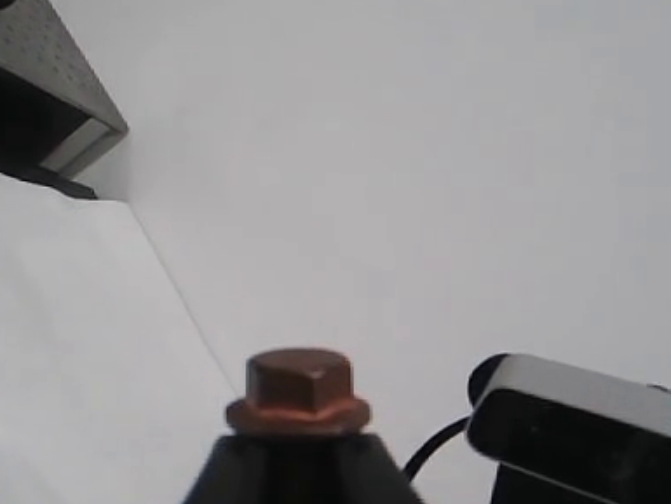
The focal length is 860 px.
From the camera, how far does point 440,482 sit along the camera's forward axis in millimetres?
743

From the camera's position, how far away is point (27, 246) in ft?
2.04

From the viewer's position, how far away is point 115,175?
2.852ft

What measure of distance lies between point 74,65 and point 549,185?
0.47 m

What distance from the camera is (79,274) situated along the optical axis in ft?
2.20

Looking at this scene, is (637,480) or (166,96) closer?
(637,480)

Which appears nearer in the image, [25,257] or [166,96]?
[25,257]

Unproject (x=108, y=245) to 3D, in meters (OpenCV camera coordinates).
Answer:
(-0.203, -0.006, 0.762)

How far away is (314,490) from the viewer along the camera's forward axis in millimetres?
116

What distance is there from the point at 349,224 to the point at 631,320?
0.825 ft

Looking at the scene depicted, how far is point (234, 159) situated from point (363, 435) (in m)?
0.73

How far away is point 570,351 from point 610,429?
1.714 ft

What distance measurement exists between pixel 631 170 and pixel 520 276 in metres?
0.12

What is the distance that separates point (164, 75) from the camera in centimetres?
86.2

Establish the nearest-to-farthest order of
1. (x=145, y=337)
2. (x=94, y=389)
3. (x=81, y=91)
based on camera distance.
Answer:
(x=94, y=389) < (x=145, y=337) < (x=81, y=91)

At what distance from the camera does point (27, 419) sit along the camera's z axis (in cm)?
48.9

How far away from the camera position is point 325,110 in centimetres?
80.4

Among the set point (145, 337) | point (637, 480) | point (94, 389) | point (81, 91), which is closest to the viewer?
point (637, 480)

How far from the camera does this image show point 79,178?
87.8 cm

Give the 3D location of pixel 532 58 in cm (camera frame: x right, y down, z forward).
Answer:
(16.7, -16.5, 74.9)

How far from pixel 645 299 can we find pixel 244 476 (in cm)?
66.4

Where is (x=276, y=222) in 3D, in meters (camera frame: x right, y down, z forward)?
(-0.056, -0.028, 0.811)

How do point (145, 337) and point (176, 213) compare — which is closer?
point (145, 337)
